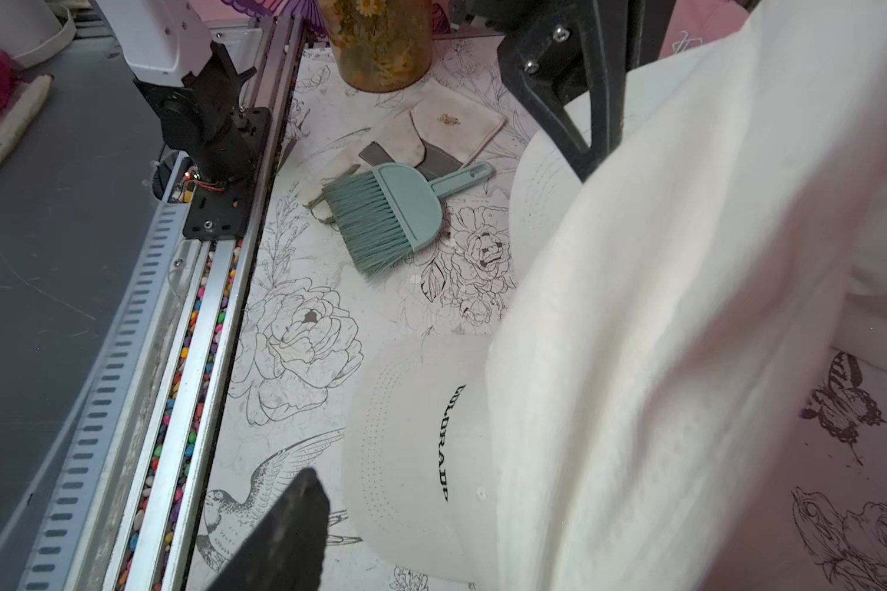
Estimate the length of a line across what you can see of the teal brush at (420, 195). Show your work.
Real size ≈ 19.4 cm
Edge pixels: (341, 233), (488, 164)
Size in pixels = √((488 − 341)² + (233 − 164)²) = 162 px
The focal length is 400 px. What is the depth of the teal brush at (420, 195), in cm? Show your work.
Distance = focal length × real size / size in pixels = 400 × 19.4 / 162 = 47.9 cm
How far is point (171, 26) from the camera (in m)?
0.350
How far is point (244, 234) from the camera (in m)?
0.464
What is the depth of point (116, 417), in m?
0.373
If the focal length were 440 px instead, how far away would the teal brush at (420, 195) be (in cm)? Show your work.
Distance = focal length × real size / size in pixels = 440 × 19.4 / 162 = 52.7 cm
